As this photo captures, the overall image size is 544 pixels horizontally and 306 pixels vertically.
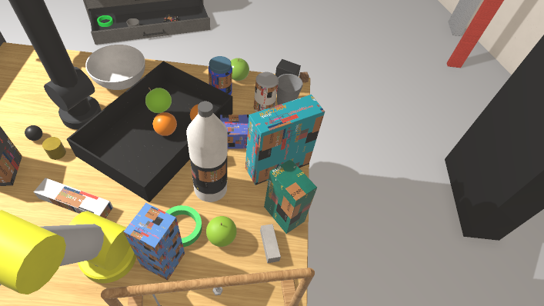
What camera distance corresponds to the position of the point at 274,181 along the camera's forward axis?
2.841 ft

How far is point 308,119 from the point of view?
2.980 ft

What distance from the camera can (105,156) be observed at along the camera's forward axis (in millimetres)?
1036

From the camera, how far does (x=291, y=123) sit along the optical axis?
34.78 inches

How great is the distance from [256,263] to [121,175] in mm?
400

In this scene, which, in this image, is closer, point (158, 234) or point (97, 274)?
point (158, 234)

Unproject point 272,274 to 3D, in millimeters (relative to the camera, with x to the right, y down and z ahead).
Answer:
(0, 208, 642)

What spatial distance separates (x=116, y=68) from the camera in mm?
1239

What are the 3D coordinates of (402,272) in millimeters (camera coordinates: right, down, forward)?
(597, 551, 1744)

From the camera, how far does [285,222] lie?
0.920 metres

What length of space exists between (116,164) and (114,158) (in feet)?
0.074

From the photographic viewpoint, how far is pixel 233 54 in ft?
8.360

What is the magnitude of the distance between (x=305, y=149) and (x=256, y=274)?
17.47 inches

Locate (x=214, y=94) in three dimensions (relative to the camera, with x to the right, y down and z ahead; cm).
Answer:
(-17.5, -17.7, 115.2)

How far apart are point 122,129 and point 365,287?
1.231 meters

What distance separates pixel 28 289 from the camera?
54.5cm

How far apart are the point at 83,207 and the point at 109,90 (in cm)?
43.9

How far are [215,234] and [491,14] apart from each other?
7.614 feet

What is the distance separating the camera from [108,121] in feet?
3.526
